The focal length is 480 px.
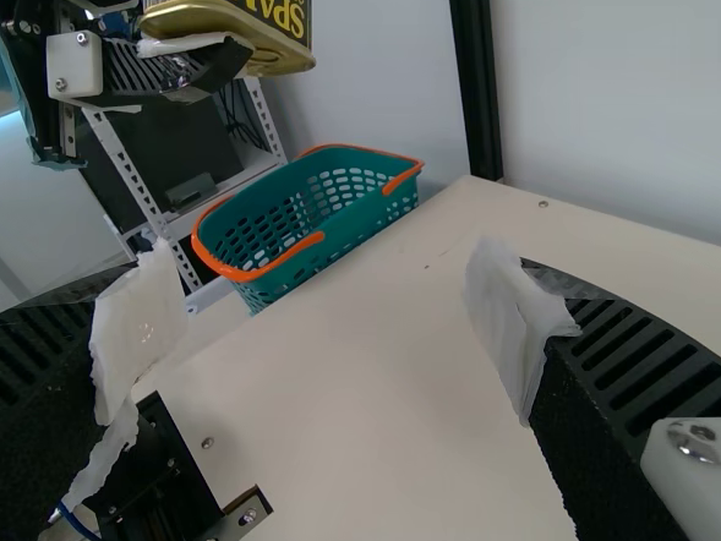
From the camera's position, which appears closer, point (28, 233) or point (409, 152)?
point (409, 152)

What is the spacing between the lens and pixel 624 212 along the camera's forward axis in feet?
2.247

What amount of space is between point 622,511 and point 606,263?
586mm

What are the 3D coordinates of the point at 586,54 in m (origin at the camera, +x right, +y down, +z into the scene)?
(0.287, -0.274, 0.609)

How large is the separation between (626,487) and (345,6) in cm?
101.3

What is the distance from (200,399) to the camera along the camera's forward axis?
59.1 centimetres

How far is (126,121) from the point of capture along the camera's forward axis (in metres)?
1.107

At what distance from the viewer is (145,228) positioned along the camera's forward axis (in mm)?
1230

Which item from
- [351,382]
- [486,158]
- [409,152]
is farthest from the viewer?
[409,152]

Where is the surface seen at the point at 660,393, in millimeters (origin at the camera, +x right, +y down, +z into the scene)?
(44, 18, 71)

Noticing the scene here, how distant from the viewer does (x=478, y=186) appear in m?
0.796

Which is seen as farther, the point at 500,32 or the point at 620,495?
the point at 500,32

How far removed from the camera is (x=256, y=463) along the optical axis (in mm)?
499

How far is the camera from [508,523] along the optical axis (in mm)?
396

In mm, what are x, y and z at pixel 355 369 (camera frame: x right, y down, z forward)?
(-6, 116, 566)

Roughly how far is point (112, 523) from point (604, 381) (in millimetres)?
540

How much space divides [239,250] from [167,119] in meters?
0.492

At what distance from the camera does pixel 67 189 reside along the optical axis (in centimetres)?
211.2

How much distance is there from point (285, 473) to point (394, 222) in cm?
43.1

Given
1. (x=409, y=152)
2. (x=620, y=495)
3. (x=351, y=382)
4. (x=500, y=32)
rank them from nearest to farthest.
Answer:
1. (x=620, y=495)
2. (x=351, y=382)
3. (x=500, y=32)
4. (x=409, y=152)

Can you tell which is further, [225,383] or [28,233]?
[28,233]

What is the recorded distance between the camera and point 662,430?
6.3 centimetres

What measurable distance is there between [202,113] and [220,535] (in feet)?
3.434
